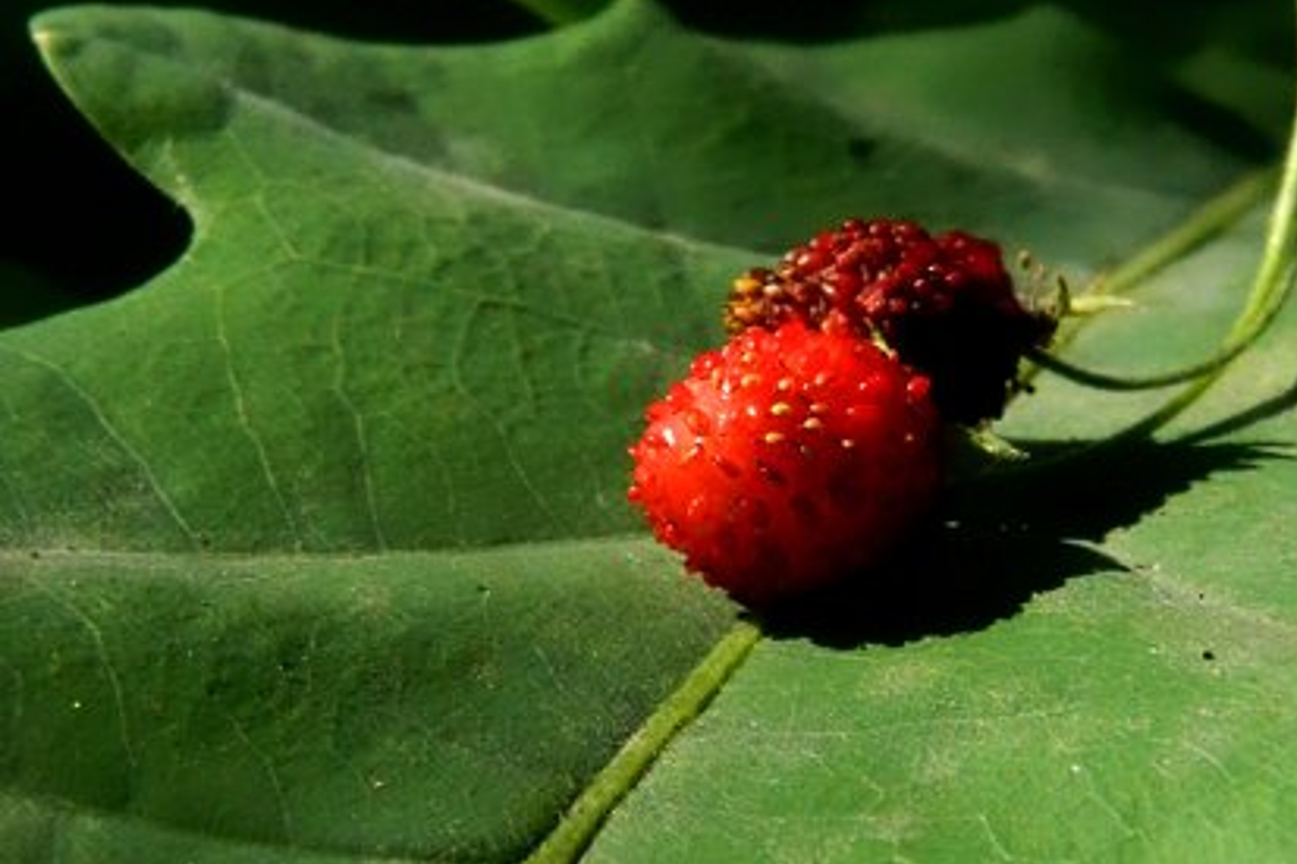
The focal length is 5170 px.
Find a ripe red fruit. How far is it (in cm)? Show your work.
Location: (909, 306)
Edge pixels: (742, 274), (1041, 344)
Size in pixels = sqrt((1041 - 742)^2 + (344 - 274)^2) = 307 px
Physical size ≈ 1.1 cm
Distance = focal length * physical size / size in pixels = 5170 * 1.1 / 307 = 18.5 cm
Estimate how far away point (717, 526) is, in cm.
17.5
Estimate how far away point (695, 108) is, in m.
0.21
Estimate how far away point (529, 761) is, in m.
0.17
